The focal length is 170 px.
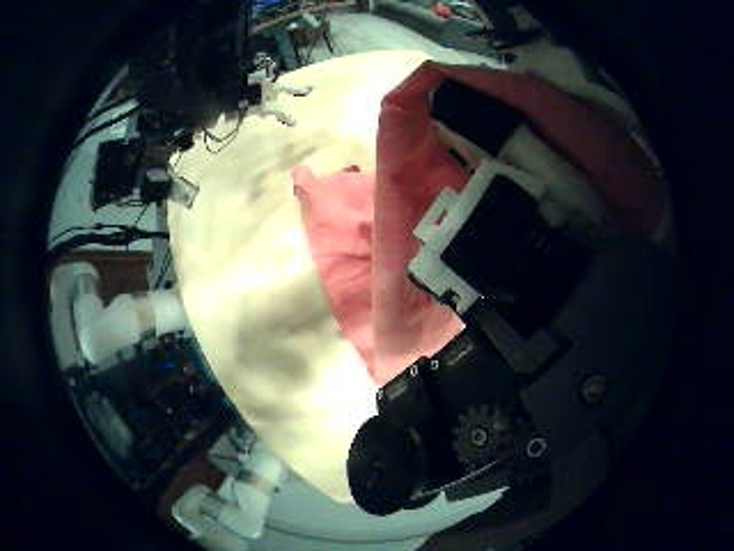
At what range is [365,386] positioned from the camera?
9.88 inches

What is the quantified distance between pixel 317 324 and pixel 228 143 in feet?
1.34

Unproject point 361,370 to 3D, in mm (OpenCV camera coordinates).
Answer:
(0, 158, 251)

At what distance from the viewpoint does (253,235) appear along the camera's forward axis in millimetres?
251

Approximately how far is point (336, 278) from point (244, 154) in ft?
0.97

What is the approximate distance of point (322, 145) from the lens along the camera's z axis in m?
0.24

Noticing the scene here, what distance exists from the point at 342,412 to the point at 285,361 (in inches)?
5.40

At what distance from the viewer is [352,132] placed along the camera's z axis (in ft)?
0.78

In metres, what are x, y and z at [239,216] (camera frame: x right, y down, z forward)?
(-0.209, -0.093, 0.250)

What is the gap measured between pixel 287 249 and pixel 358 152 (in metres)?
0.19

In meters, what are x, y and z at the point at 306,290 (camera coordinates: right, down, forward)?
(-0.083, 0.029, 0.251)

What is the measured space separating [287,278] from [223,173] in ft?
0.84

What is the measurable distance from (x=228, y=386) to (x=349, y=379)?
0.27 m

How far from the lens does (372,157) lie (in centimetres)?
24.1

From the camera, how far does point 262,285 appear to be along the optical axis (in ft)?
0.83

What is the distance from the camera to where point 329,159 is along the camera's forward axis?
0.24 metres

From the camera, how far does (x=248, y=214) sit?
250 millimetres

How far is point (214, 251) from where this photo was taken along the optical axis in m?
0.25
